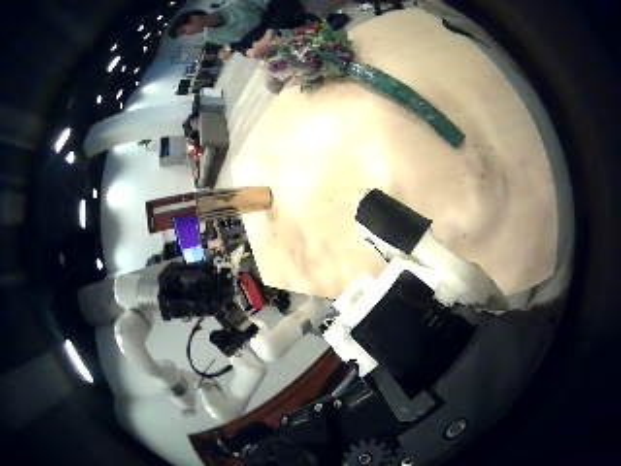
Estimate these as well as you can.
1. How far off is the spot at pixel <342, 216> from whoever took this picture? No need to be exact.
The estimated depth of the spot at pixel <342, 216> from the camera is 383 mm.
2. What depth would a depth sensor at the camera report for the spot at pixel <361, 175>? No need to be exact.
The estimated depth of the spot at pixel <361, 175> from the camera is 322 mm.
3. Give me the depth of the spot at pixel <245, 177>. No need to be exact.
Measured from the camera, the spot at pixel <245, 177> is 711 mm away.
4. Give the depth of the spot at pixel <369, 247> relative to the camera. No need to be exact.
The camera is separated from the spot at pixel <369, 247> by 346 mm.
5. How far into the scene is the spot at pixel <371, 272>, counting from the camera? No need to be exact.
The camera sees the spot at pixel <371, 272> at a depth of 355 mm.
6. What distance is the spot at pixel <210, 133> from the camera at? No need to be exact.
The z-distance from the camera to the spot at pixel <210, 133> is 2011 mm.
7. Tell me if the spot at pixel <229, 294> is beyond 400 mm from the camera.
Nope.
